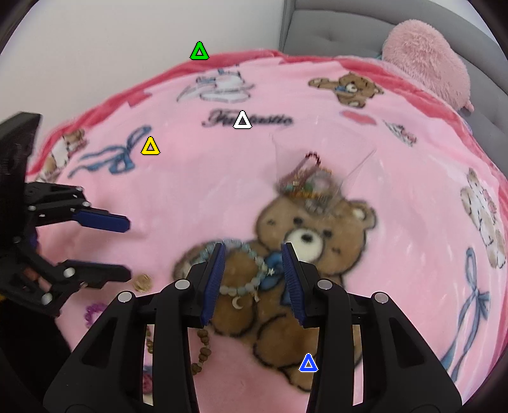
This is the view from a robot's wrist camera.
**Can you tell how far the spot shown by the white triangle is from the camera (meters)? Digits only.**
0.334

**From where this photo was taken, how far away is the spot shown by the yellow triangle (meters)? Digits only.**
0.305

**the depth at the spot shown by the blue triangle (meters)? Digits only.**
0.115

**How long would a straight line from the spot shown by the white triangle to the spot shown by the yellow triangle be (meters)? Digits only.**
0.173

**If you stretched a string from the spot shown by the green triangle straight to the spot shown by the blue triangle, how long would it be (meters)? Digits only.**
1.072

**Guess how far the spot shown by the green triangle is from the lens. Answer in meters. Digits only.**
0.696

